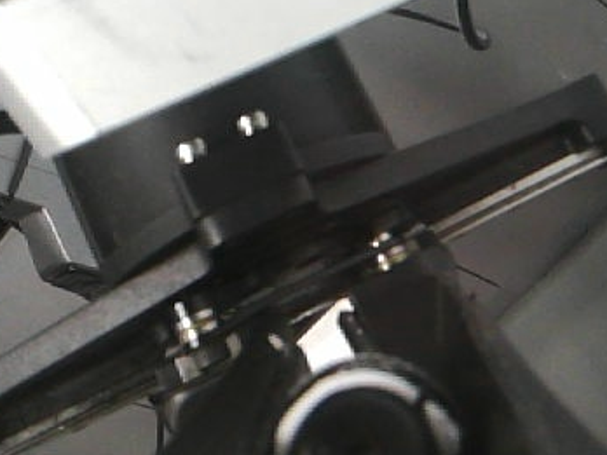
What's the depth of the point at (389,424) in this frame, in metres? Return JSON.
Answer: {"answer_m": 0.086}
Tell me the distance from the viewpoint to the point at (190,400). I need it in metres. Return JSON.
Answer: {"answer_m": 0.168}
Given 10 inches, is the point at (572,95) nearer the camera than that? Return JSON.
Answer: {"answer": true}
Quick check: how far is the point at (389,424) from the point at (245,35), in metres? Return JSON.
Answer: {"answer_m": 0.057}
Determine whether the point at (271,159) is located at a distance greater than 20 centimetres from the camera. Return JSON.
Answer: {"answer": false}
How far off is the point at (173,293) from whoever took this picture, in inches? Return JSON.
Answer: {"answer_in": 6.5}
